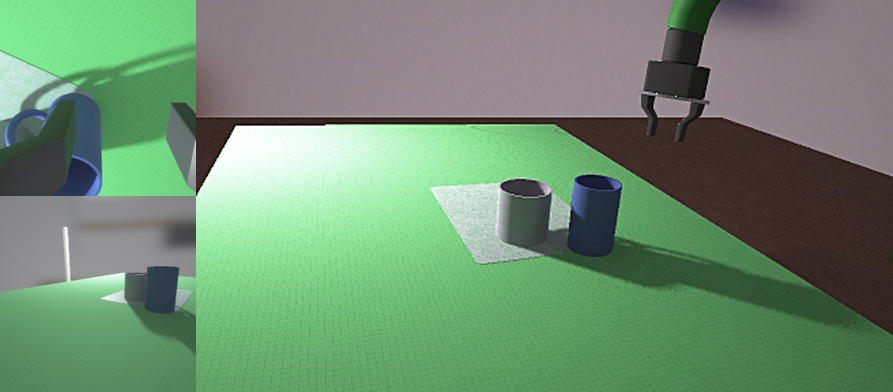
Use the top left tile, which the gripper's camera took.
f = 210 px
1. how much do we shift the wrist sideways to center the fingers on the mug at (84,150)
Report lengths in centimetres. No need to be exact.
3 cm to the left
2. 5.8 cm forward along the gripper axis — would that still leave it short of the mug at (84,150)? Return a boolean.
true
